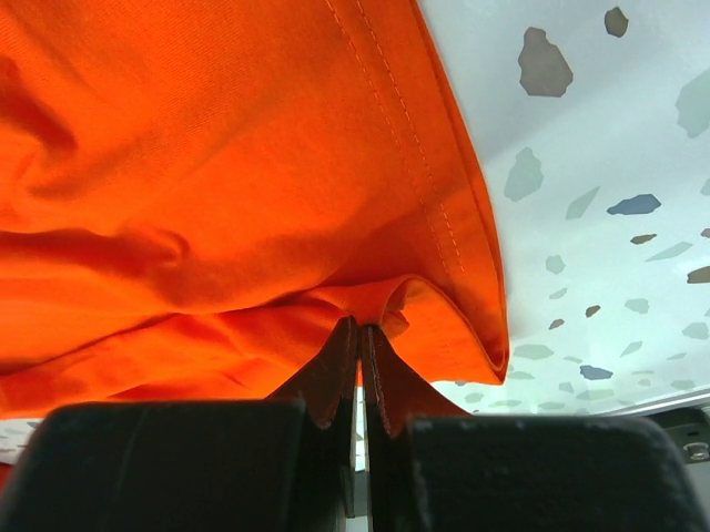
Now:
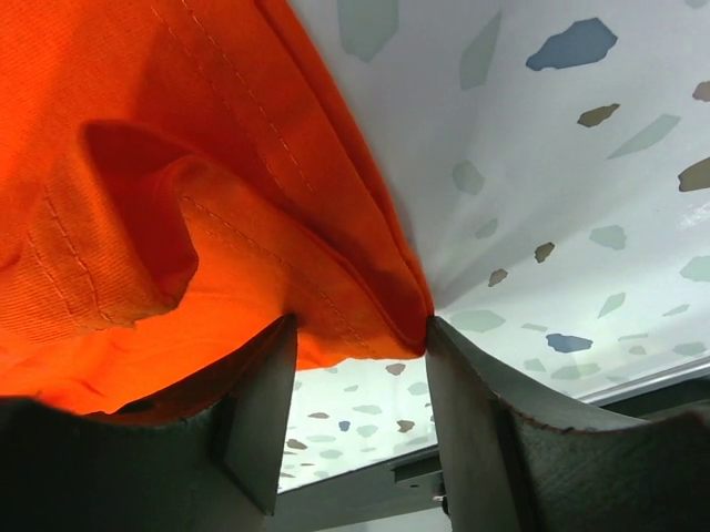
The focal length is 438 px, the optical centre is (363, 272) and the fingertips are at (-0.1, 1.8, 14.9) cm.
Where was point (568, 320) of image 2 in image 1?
[598, 357]
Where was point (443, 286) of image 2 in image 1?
[517, 326]
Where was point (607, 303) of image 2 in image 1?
[628, 347]
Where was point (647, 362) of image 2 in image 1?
[650, 392]
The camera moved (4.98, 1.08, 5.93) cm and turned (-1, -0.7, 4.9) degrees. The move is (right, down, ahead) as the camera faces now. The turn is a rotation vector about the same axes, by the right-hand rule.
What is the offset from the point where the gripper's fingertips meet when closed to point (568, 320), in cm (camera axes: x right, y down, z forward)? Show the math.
Match in image 1: (598, 357)
Lens distortion: too large to triangulate
Depth by eye: about 15.8 cm
Right of the camera = (x - centre x) * depth / focal length = (568 - 363) * 15.8 / 438 = 7.4 cm
Down from the camera = (y - centre y) * depth / focal length = (320 - 272) * 15.8 / 438 = 1.7 cm
Offset = (right, down, depth) - fingertips = (7.4, 1.7, 15.8) - (-0.1, 1.8, 14.9) = (7.5, -0.1, 0.9) cm
Would closing now pinch that exact spot? no
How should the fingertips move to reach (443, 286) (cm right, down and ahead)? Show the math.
Match in image 1: (517, 326)
Lens distortion: small
Corrected for the turn = (517, 326) rotated by (1, 0.7, -4.9) degrees = (527, 305)
Disparity in x = 527 - 443 = 84 px
Pixels from centre = 527 - 363 = 164 px
Depth = (focal length * move right - pixels from centre * move ahead) / disparity = (438 * 4.98 - 164 * 5.93) / 84 = (2181.24 - 972.52) / 84 = 1208.72 / 84 = 14.4 cm
Right of the camera = (x - centre x) * depth / focal length = (443 - 363) * 14.4 / 438 = 2.6 cm
Down from the camera = (y - centre y) * depth / focal length = (286 - 272) * 14.4 / 438 = 0.5 cm
Offset = (right, down, depth) - fingertips = (2.6, 0.5, 14.4) - (-0.1, 1.8, 14.9) = (2.7, -1.3, -0.5) cm
Would closing now pinch that exact spot? maybe
